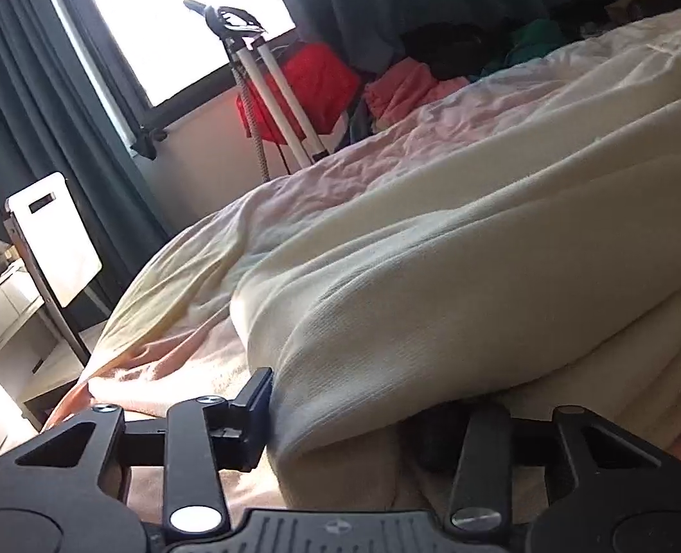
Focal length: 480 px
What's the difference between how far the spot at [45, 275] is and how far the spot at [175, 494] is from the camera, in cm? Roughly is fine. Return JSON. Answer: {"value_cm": 108}
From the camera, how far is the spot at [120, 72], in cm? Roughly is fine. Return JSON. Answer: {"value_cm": 158}
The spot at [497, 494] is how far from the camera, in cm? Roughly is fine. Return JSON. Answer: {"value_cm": 7}
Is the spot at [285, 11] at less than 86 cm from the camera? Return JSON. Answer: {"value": false}
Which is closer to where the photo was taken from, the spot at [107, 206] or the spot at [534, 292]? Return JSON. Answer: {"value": "spot at [534, 292]"}
